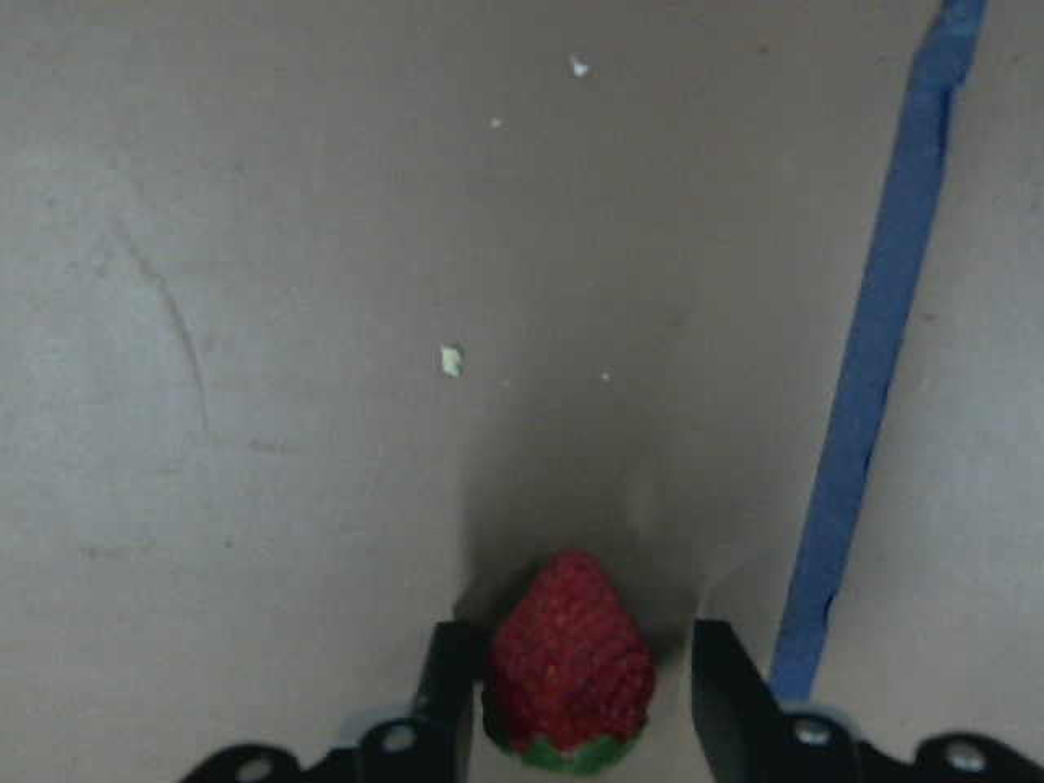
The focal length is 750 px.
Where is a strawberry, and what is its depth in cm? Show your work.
Pixel: (571, 681)
Endpoints: (514, 753), (623, 608)
Size in pixels = sqrt((623 - 514)^2 + (753 - 608)^2) = 181 px
Physical size ≈ 3.1 cm
Depth = focal length * physical size / size in pixels = 750 * 3.1 / 181 = 12.8 cm
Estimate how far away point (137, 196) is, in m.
0.13
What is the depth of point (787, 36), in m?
0.12
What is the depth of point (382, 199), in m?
0.13
